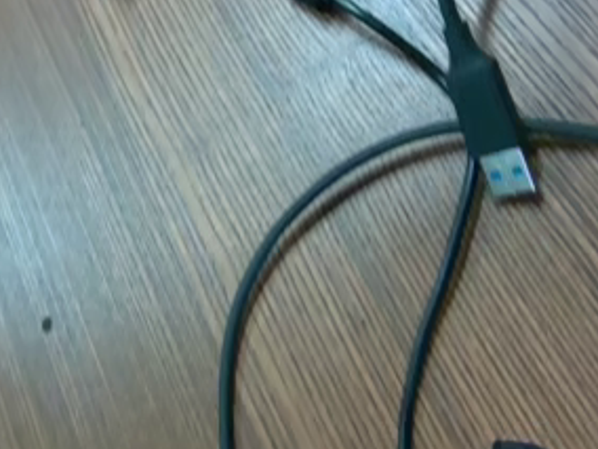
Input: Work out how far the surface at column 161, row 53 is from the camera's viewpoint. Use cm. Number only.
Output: 25.2
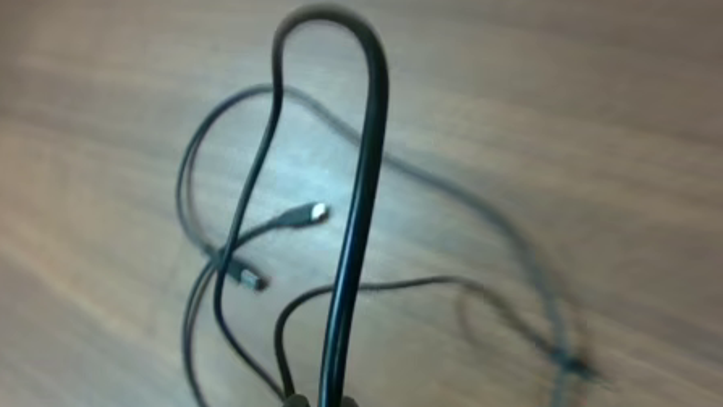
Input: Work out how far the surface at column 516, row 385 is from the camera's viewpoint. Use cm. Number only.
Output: 27.1
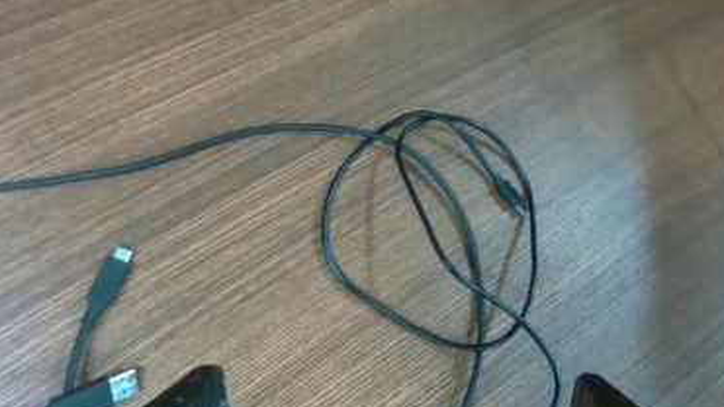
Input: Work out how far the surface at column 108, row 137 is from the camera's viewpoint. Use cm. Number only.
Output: 34.5
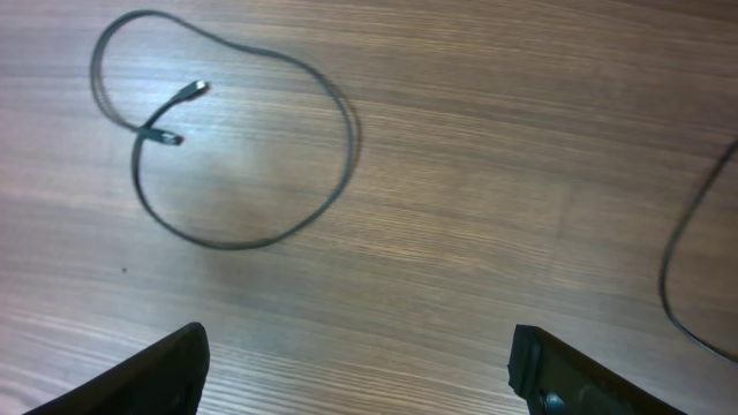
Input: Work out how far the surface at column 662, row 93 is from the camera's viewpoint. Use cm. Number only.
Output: 34.0
